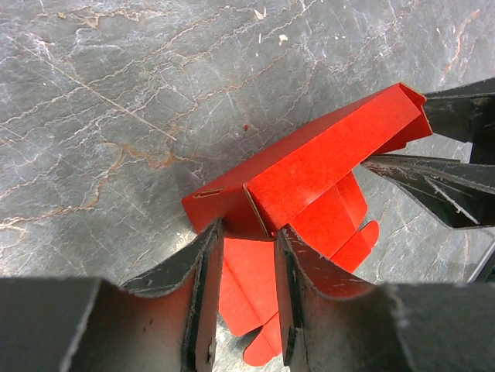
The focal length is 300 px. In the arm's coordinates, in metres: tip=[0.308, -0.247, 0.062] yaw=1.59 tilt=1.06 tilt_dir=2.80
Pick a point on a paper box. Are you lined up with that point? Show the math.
Paper box: pixel (325, 159)
Spot straight below the gripper: (203, 223)
Gap right in the picture ≈ 0.024 m
Gap up in the picture ≈ 0.031 m
Picture right, in the arm's axes = (cos(yaw), sin(yaw)) = (cos(1.59), sin(1.59)) = (-0.019, 1.000)
Picture up, in the arm's axes = (-sin(yaw), cos(yaw)) = (-1.000, -0.019)
Move = gap right × picture right + gap up × picture up = 0.024 × (-0.019, 1.000) + 0.031 × (-1.000, -0.019) = (-0.031, 0.023) m
Goal = tip + move = (0.308, -0.247) + (-0.031, 0.023) = (0.277, -0.224) m
Length of the move = √((-0.031)² + 0.023²) = 0.039 m
Lined up (within 0.02 m)? 0.039 ≥ 0.02, so no
